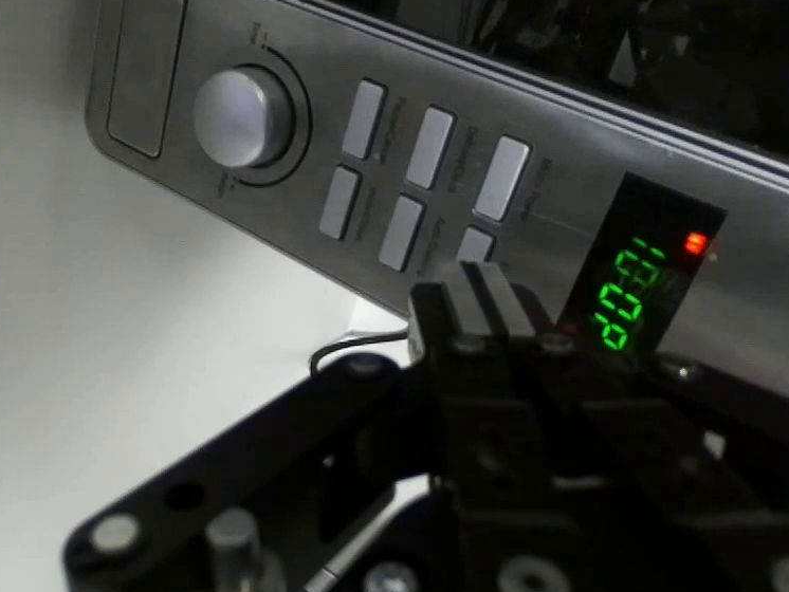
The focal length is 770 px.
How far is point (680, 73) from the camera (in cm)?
18.5
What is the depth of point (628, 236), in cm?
20.1
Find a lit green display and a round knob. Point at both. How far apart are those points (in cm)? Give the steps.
Lit green display: pixel (642, 266), depth: about 20.1 cm
Round knob: pixel (242, 117), depth: about 24.6 cm
Offset in the image plane: about 11.8 cm
Depth offset = 24.6 - 20.1 = 4.5 cm
Distance = sqrt(offset in the image plane^2 + depth offset^2) = sqrt(11.8^2 + 4.5^2) = 12.6 cm
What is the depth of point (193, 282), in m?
0.462
